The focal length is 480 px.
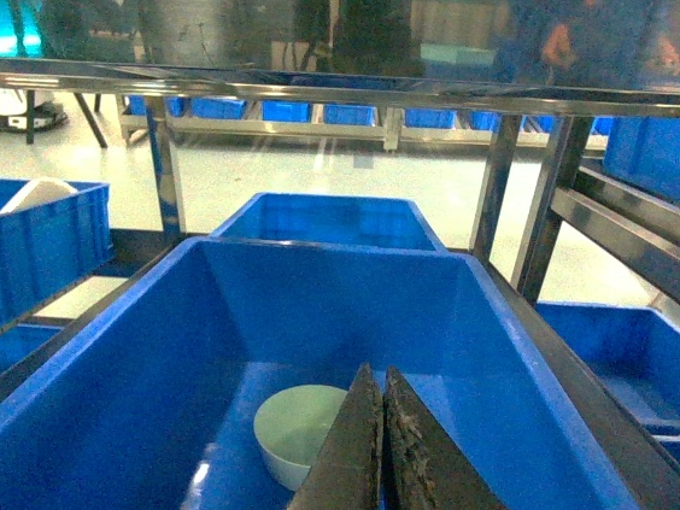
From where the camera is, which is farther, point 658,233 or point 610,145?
point 610,145

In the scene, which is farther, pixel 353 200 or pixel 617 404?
pixel 353 200

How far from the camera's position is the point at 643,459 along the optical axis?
45.4 cm

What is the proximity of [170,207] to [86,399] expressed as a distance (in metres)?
0.704

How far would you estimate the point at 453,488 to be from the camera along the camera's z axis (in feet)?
0.218

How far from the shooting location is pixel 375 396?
8.6cm

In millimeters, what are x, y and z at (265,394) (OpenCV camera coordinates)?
(-91, 171, 584)

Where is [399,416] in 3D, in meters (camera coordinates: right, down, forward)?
(0.010, 0.027, 0.080)

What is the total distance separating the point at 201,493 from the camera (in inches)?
17.07

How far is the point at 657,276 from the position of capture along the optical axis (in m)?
0.617

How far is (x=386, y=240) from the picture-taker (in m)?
1.036

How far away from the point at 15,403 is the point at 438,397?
455mm

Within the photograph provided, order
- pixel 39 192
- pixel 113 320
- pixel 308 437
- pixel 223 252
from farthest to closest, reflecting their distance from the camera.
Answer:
pixel 39 192, pixel 223 252, pixel 308 437, pixel 113 320

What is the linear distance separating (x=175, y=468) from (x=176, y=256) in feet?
0.730

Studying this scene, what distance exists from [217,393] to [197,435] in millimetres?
80

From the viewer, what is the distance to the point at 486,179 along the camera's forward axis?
3.181 feet

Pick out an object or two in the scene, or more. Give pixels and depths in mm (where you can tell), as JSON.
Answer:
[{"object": "bin", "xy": [109, 417]}, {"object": "green bowl", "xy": [297, 431], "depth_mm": 512}]

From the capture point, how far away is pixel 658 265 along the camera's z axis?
0.618 meters
